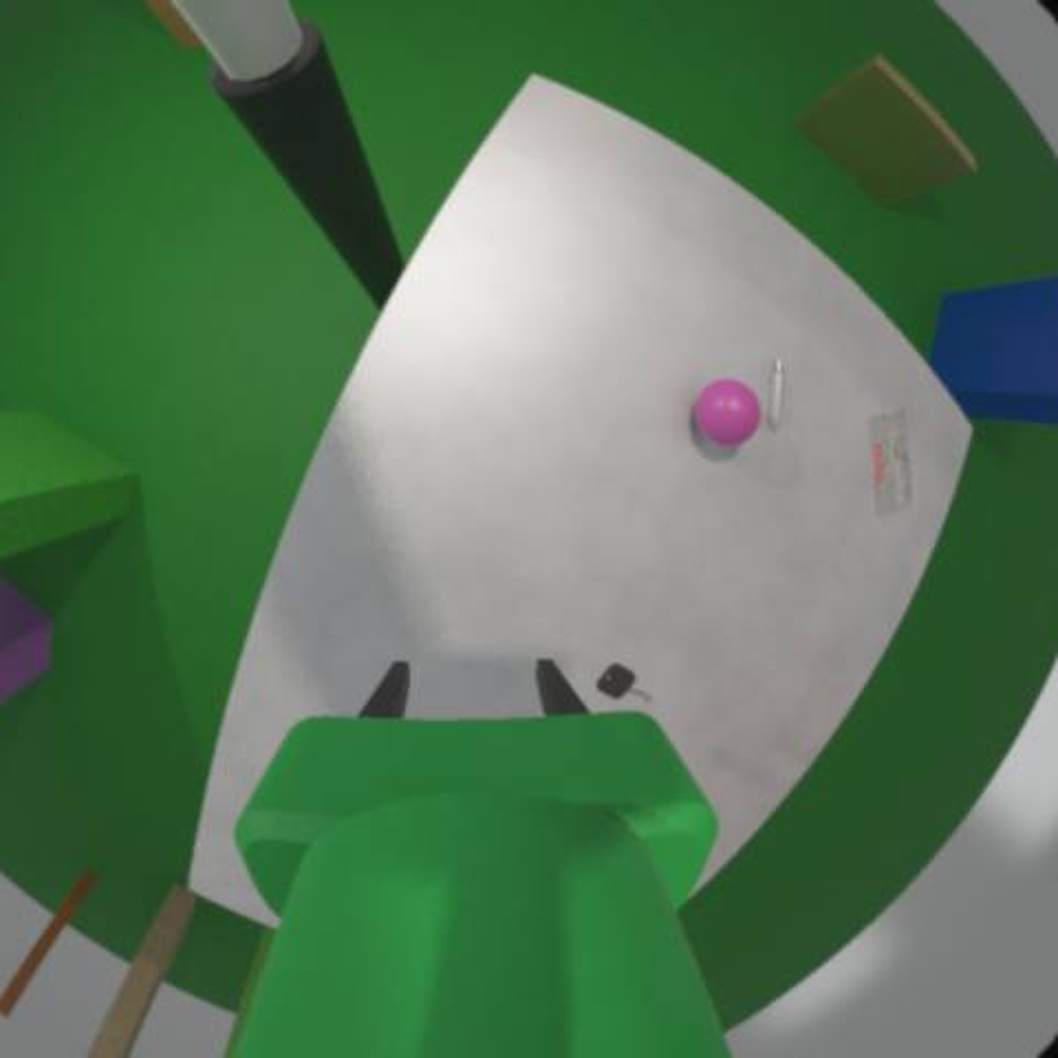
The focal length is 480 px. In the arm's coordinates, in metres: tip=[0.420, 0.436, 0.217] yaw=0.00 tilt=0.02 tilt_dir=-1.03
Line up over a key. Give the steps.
Key: pixel (620, 684)
Going straight down, the gripper lands at: (468, 573)
Gap right in the picture ≈ 0.107 m
Gap up in the picture ≈ -0.085 m
Picture right, in the arm's axes = (cos(yaw), sin(yaw)) = (cos(0.00), sin(0.00)) = (1.000, 0.000)
Picture up, in the arm's axes = (-sin(yaw), cos(yaw)) = (0.000, 1.000)
Move = gap right * picture right + gap up * picture up = 0.107 * (1.000, 0.000) + (-0.085) * (0.000, 1.000) = (0.107, -0.085) m
Target = tip + move = (0.420, 0.436) + (0.107, -0.085) = (0.527, 0.351) m
Distance to move = sqrt(0.107^2 + (-0.085)^2) = 0.137 m
Already lined up (within 0.02 m)? 0.137 >= 0.02, so no
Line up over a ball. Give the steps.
Ball: pixel (728, 411)
Going straight down, the gripper lands at: (468, 573)
Gap right in the picture ≈ 0.151 m
Gap up in the picture ≈ 0.104 m
Picture right, in the arm's axes = (cos(yaw), sin(yaw)) = (cos(0.00), sin(0.00)) = (1.000, 0.000)
Picture up, in the arm's axes = (-sin(yaw), cos(yaw)) = (0.000, 1.000)
Move = gap right * picture right + gap up * picture up = 0.151 * (1.000, 0.000) + 0.104 * (0.000, 1.000) = (0.151, 0.104) m
Target = tip + move = (0.420, 0.436) + (0.151, 0.104) = (0.571, 0.540) m
Distance to move = sqrt(0.151^2 + 0.104^2) = 0.183 m
Already lined up (within 0.02 m)? 0.183 >= 0.02, so no
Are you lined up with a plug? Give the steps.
Plug: pixel (776, 395)
Going straight down, the gripper lands at: (468, 573)
Gap right in the picture ≈ 0.211 m
Gap up in the picture ≈ 0.120 m
Picture right, in the arm's axes = (cos(yaw), sin(yaw)) = (cos(0.00), sin(0.00)) = (1.000, 0.000)
Picture up, in the arm's axes = (-sin(yaw), cos(yaw)) = (0.000, 1.000)
Move = gap right * picture right + gap up * picture up = 0.211 * (1.000, 0.000) + 0.120 * (0.000, 1.000) = (0.211, 0.120) m
Target = tip + move = (0.420, 0.436) + (0.211, 0.120) = (0.631, 0.556) m
Distance to move = sqrt(0.211^2 + 0.120^2) = 0.243 m
Lined up (within 0.02 m)? 0.243 >= 0.02, so no
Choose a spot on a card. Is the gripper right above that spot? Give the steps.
Card: pixel (891, 461)
Going straight down, the gripper lands at: (468, 573)
Gap right in the picture ≈ 0.354 m
Gap up in the picture ≈ 0.081 m
Picture right, in the arm's axes = (cos(yaw), sin(yaw)) = (cos(0.00), sin(0.00)) = (1.000, 0.000)
Picture up, in the arm's axes = (-sin(yaw), cos(yaw)) = (0.000, 1.000)
Move = gap right * picture right + gap up * picture up = 0.354 * (1.000, 0.000) + 0.081 * (0.000, 1.000) = (0.354, 0.081) m
Target = tip + move = (0.420, 0.436) + (0.354, 0.081) = (0.774, 0.517) m
Distance to move = sqrt(0.354^2 + 0.081^2) = 0.363 m
Lined up (within 0.02 m)? 0.363 >= 0.02, so no
